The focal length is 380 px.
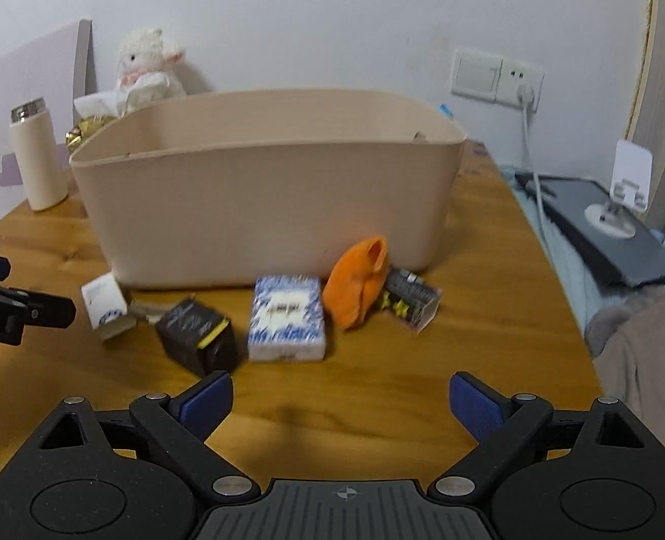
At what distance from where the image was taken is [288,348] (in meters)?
0.22

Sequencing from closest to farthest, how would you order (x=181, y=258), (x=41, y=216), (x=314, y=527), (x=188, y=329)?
1. (x=314, y=527)
2. (x=188, y=329)
3. (x=181, y=258)
4. (x=41, y=216)

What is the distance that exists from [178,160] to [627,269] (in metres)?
0.54

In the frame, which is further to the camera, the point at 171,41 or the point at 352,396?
the point at 171,41

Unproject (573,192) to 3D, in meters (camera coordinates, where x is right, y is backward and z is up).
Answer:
(0.434, -0.575, 0.147)

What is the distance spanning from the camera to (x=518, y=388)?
0.703 feet

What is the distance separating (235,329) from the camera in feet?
0.83

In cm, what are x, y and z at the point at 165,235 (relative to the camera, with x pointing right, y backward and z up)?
(-11.4, -24.0, 2.5)

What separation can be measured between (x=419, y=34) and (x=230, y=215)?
55.1 cm

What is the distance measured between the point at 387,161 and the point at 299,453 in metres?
0.18

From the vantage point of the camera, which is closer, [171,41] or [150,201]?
[150,201]

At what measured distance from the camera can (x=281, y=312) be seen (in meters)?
0.24

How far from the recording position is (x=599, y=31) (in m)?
0.47

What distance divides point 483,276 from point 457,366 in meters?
0.11

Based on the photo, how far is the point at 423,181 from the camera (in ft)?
0.79

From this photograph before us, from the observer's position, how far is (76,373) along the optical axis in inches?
8.29

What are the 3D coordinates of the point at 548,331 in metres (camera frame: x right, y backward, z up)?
(0.167, -0.256, -0.047)

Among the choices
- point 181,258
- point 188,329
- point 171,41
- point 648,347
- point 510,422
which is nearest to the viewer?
point 510,422

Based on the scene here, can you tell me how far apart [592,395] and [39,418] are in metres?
0.37

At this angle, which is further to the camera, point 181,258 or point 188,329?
point 181,258

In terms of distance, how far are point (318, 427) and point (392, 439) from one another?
0.135 ft

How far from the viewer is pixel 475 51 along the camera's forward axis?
56.3cm

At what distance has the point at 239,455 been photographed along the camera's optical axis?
178mm
